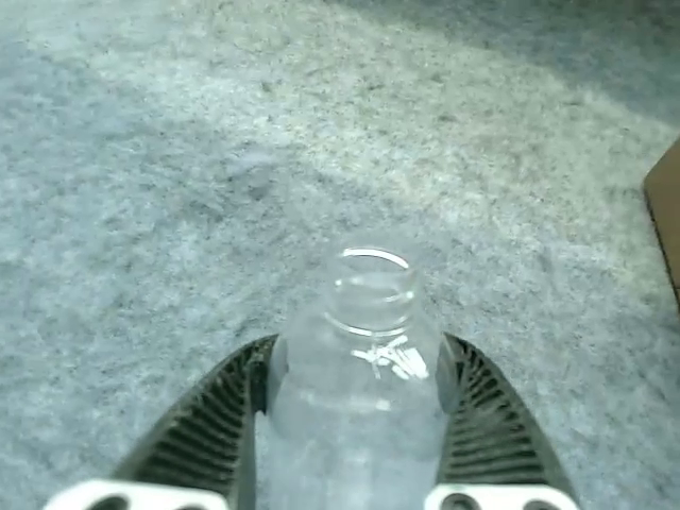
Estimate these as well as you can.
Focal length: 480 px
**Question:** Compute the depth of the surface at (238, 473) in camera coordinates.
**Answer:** The camera sees the surface at (238, 473) at a depth of 82 millimetres.

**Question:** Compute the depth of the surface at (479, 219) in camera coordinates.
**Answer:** The camera sees the surface at (479, 219) at a depth of 218 millimetres.

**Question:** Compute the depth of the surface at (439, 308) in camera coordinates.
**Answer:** The camera sees the surface at (439, 308) at a depth of 198 millimetres.

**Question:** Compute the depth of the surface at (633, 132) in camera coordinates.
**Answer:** The camera sees the surface at (633, 132) at a depth of 245 millimetres.

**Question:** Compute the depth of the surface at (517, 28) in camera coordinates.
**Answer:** The camera sees the surface at (517, 28) at a depth of 276 millimetres.

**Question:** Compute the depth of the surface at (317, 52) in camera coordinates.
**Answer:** The camera sees the surface at (317, 52) at a depth of 262 millimetres.

